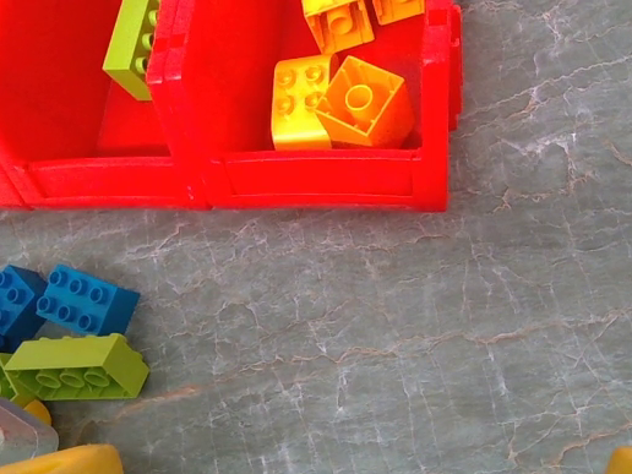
Should a person facing the camera turn left to look at the blue brick at (81,303)?
No
If the lime green brick at (90,368) were pushed sideways toward the image's middle, would it go right or left?
Right
After a top-bottom mirror of this image, would the blue brick at (81,303) sit in the left or right half?
Left
